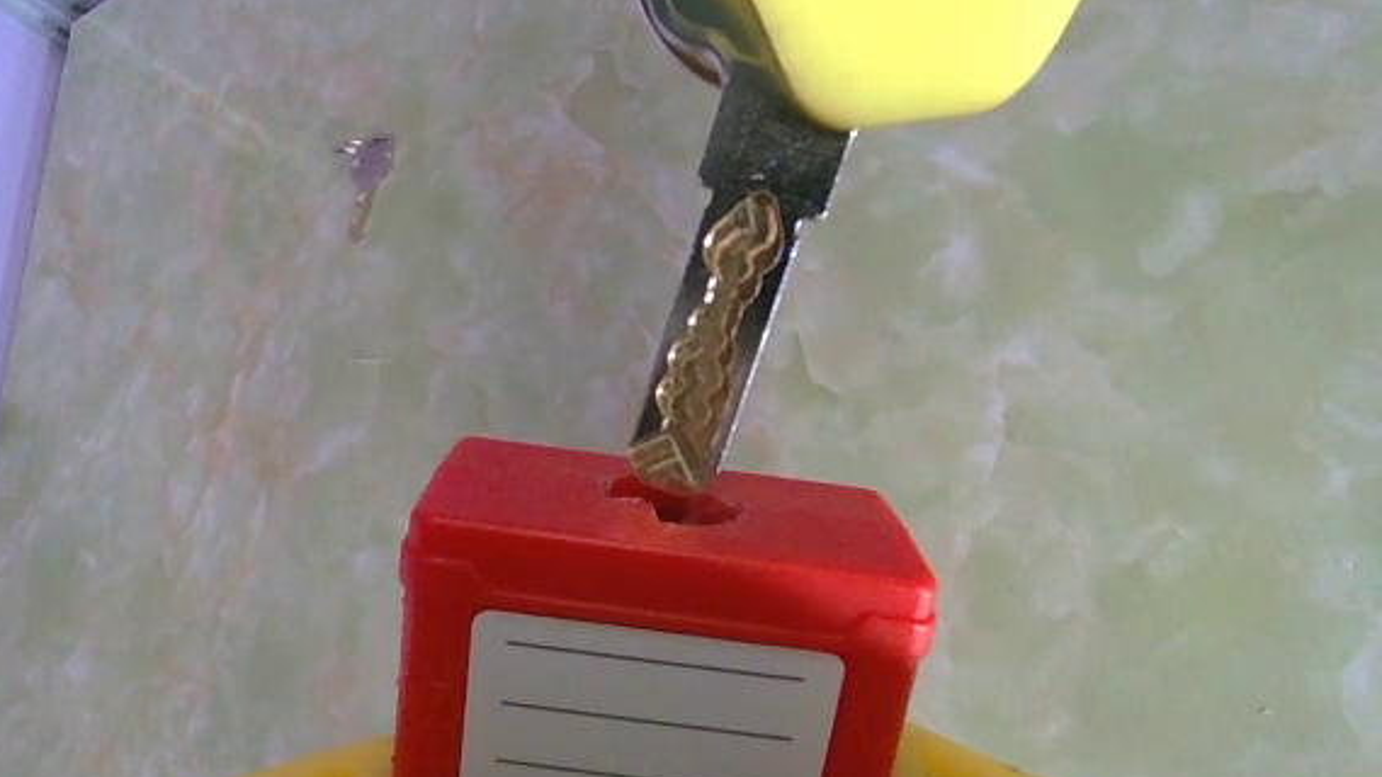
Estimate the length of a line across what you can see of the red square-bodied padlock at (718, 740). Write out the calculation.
True size: about 3.7 cm
Opposite edges: (398, 719), (895, 753)
Size in the image = sqrt((895 - 398)^2 + (753 - 719)^2) = 498 px
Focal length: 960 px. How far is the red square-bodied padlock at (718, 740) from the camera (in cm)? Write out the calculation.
Distance from the camera = focal length * true size / size in the image = 960 * 3.7 / 498 = 7.1 cm
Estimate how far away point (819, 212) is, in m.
0.067
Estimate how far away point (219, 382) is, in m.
0.453
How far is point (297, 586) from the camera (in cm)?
38.4
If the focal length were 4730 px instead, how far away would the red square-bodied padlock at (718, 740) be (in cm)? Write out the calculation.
Distance from the camera = focal length * true size / size in the image = 4730 * 3.7 / 498 = 35.1 cm
